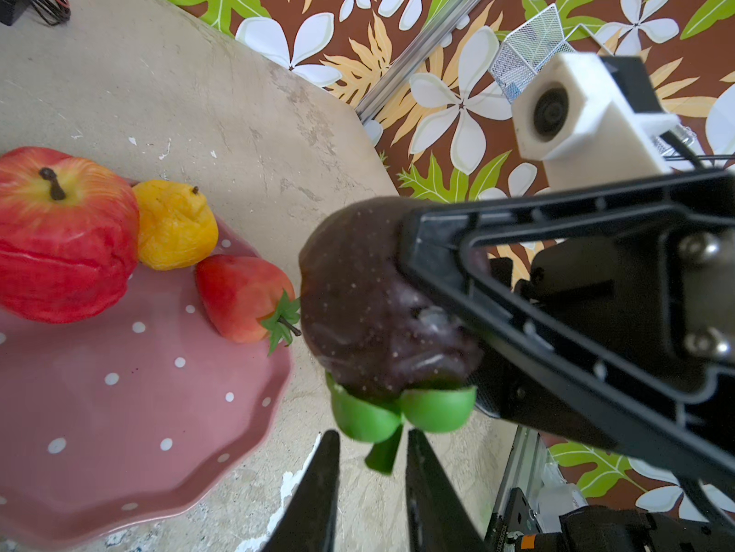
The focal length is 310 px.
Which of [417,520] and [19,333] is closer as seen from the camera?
[417,520]

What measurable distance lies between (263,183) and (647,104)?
0.334 m

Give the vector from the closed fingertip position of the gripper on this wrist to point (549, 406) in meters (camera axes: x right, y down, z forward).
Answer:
(0.063, -0.006, 0.014)

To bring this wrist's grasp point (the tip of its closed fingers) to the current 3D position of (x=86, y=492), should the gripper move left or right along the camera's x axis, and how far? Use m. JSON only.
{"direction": "left", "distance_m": 0.134}

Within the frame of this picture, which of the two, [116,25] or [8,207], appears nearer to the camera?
[8,207]

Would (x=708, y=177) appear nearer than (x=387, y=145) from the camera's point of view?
Yes

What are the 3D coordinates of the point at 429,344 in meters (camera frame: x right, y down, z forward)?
(0.014, 0.015, 0.072)

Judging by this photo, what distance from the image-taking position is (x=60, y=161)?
0.144 m

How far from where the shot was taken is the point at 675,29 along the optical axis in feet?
1.494

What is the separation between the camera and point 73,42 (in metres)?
0.264

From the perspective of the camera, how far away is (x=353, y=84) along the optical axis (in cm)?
69.4

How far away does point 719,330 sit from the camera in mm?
63

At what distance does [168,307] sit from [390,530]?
251 millimetres

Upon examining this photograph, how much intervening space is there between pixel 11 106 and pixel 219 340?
0.652 ft

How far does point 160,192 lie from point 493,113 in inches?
24.63

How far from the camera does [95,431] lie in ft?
0.528

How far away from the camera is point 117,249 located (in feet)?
0.497

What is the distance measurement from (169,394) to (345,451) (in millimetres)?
153

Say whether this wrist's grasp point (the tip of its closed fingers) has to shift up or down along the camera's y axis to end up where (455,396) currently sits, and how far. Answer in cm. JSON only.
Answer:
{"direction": "up", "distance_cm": 2.2}

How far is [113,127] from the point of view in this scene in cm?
25.5

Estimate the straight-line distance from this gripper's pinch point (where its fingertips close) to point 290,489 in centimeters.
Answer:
17.2

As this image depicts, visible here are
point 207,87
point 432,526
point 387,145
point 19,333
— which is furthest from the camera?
point 387,145

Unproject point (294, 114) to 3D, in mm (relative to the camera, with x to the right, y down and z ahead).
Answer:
(-115, -238, 487)

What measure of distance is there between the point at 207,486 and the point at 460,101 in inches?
28.44

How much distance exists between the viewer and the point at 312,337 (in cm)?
8.0

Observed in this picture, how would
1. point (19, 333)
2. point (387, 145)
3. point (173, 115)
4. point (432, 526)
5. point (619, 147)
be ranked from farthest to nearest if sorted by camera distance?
point (387, 145), point (173, 115), point (19, 333), point (619, 147), point (432, 526)

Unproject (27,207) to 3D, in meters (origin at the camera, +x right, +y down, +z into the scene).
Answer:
(-0.139, -0.026, 0.128)
